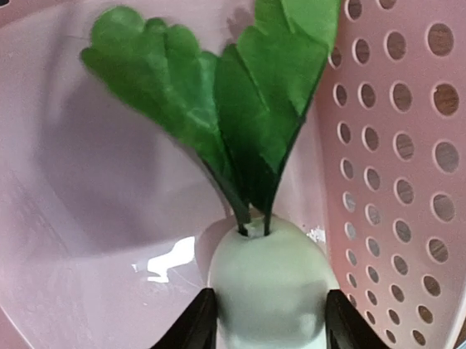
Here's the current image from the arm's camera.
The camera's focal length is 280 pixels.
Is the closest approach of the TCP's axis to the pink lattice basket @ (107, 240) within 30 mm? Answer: No.
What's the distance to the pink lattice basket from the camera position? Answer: 104 mm.
